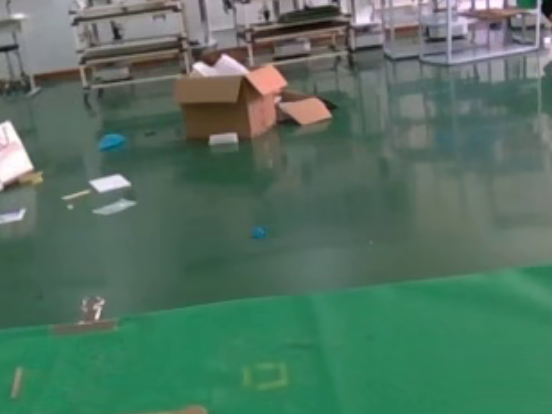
Camera-to-pixel (x=368, y=273) range? Answer in meters.
=> Looks like 2.75 m.
Is pixel (x=368, y=328) less than 2 m out from the lens? (Y/N)
=> Y
From this vantage point, how far off is pixel (x=386, y=24)? Answer in meters.
=> I'd say 6.84 m.
What is the direct line distance between pixel (x=386, y=24) and pixel (x=368, y=328)? Answer in meters.
=> 6.51 m or so.
Camera distance of pixel (x=443, y=110)? Answer in meters.
=> About 4.97 m from the camera.
